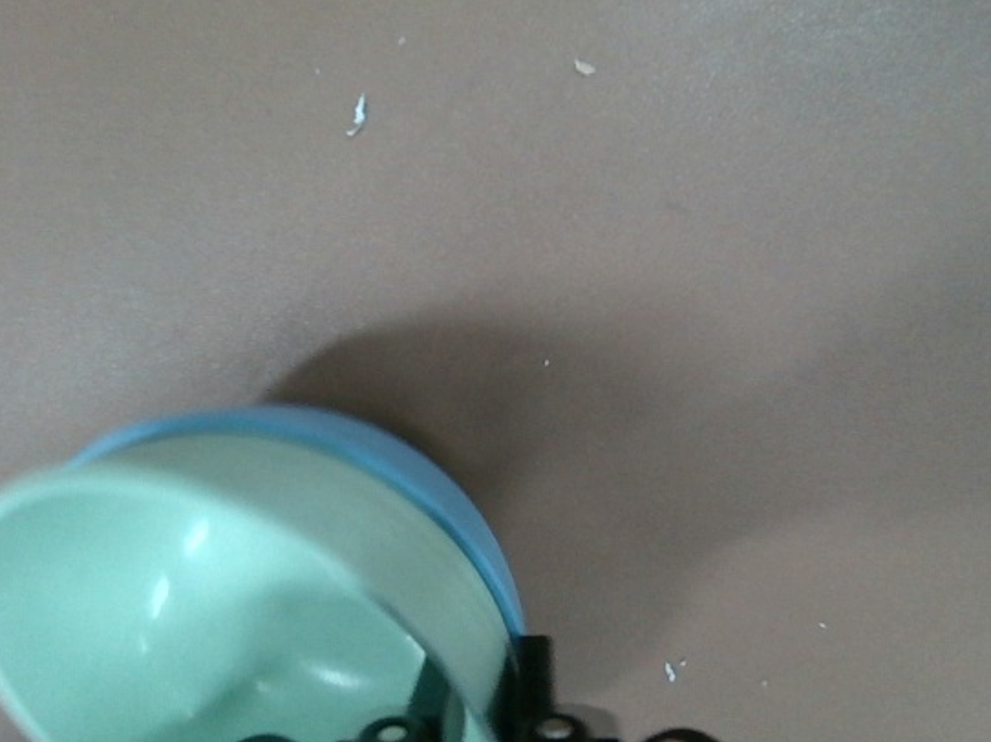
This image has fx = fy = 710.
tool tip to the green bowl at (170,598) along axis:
0.038 metres
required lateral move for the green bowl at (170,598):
Left
